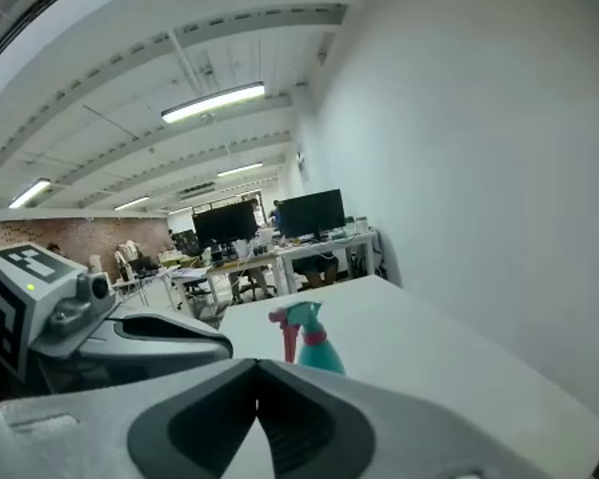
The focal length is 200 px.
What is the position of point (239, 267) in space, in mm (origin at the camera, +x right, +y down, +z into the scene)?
(-482, 226, 1569)

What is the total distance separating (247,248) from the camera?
68.51 inches

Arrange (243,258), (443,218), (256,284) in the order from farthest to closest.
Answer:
(256,284) > (243,258) > (443,218)

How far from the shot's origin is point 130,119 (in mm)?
1887

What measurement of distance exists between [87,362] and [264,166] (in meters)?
4.628

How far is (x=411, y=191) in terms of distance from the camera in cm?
136.6

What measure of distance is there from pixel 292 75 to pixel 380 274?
262.8 cm

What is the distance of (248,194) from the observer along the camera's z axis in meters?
4.450

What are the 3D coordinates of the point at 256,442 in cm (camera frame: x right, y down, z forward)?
(-4.6, 27.9, 19.6)

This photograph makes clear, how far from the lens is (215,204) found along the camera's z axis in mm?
4286

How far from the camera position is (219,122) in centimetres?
263.6

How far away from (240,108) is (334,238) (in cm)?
237.1

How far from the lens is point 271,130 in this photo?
3847mm

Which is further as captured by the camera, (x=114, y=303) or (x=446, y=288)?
(x=446, y=288)

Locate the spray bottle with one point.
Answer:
[314, 344]

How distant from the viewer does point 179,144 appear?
3099 millimetres

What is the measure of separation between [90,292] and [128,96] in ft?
9.047

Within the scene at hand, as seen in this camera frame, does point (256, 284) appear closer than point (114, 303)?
No
